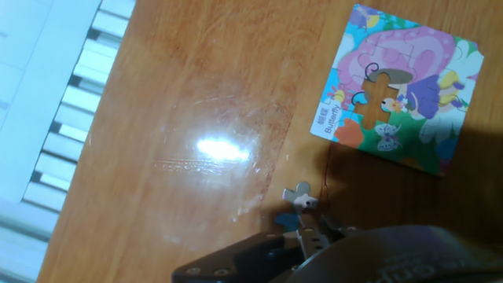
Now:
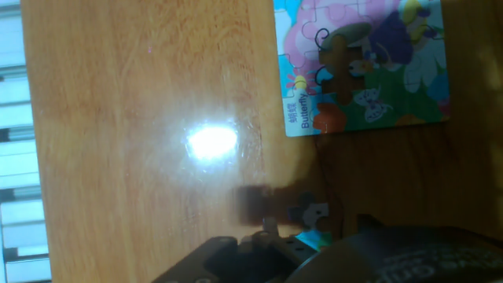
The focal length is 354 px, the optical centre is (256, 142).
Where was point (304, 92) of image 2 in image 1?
[339, 104]
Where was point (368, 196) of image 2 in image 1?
[353, 209]
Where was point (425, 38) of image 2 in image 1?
[451, 106]
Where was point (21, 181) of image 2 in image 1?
[91, 75]
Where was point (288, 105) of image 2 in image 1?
[322, 109]
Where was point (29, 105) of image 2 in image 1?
[126, 21]
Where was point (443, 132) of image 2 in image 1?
[434, 185]
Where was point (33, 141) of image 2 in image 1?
[115, 49]
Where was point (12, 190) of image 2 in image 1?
[80, 79]
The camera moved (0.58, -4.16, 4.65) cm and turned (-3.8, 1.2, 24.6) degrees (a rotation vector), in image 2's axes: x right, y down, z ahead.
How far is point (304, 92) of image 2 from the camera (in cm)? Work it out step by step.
Same point in image 1: (339, 104)
Lens distortion: small
With the camera's turn undone = (339, 104) rotated by (3.8, -1.2, -24.6) degrees = (304, 51)
Disparity in y = 51 − 92 = -41 px
Pixels from centre = 51 − 142 = -91 px
Depth = (focal length × move down − pixels from centre × move ahead) / disparity = (354 × (-4.16) − (-91) × 4.65) / (-41) = (-1472.64 − (-423.15)) / (-41) = -1049.49 / (-41) = 25.6 cm
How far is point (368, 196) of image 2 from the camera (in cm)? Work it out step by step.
Same point in image 1: (353, 209)
Lens distortion: small
With the camera's turn undone = (353, 209) rotated by (3.8, -1.2, -24.6) degrees = (359, 141)
Disparity in y = 141 − 196 = -55 px
Pixels from centre = 141 − 142 = -1 px
Depth = (focal length × move down − pixels from centre × move ahead) / disparity = (354 × (-4.16) − (-1) × 4.65) / (-55) = (-1472.64 − (-4.65)) / (-55) = -1467.99 / (-55) = 26.7 cm
